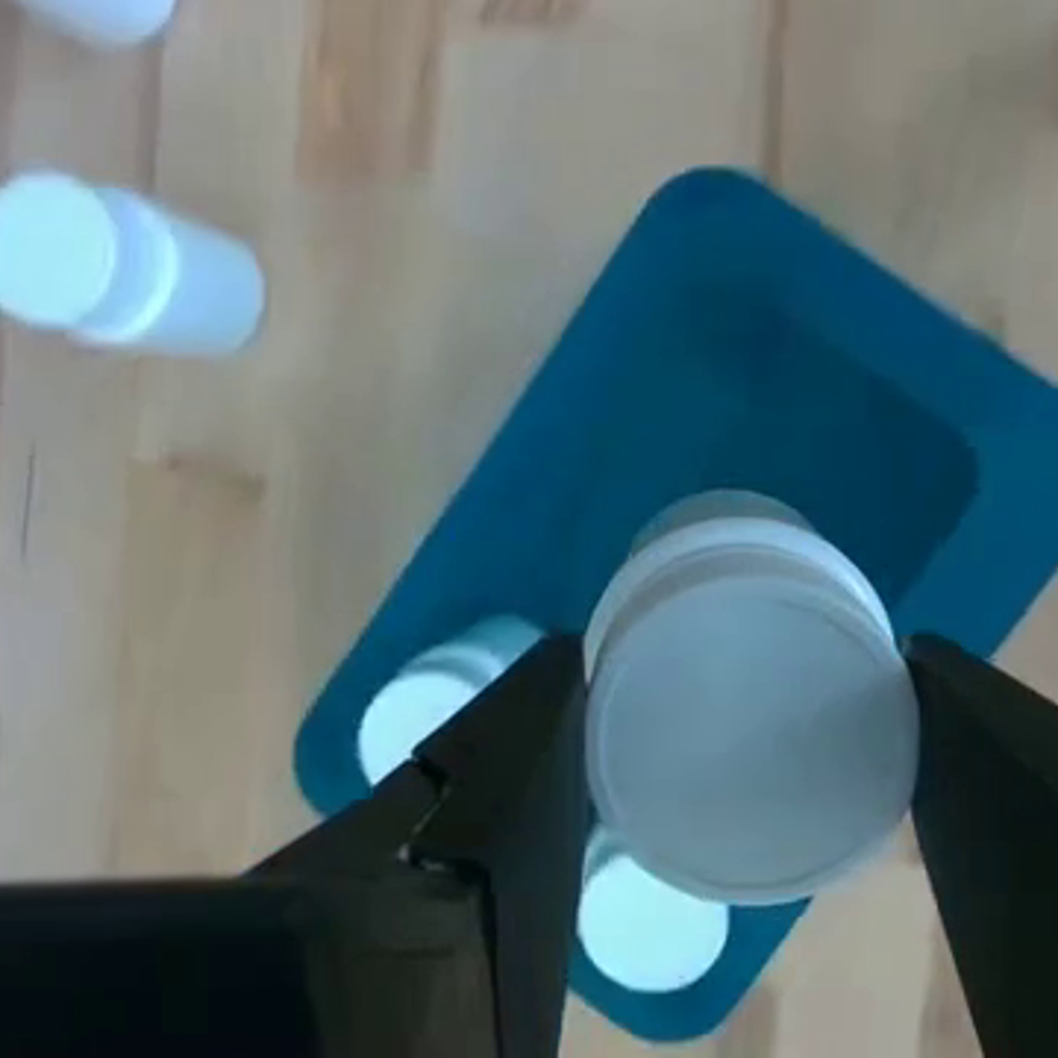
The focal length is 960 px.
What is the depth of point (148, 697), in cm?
30.3
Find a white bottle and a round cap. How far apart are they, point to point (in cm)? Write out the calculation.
White bottle: pixel (107, 268), depth ≈ 22.6 cm
Round cap: pixel (48, 230), depth ≈ 22.5 cm
Difference across the image ≈ 1.6 cm
Depth difference = 22.6 − 22.5 = 0.1 cm
Total distance = √(difference across the image² + depth difference²) = √(1.6² + 0.1²) = 1.6 cm
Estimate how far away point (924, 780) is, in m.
0.10
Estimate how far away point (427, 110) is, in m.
0.29
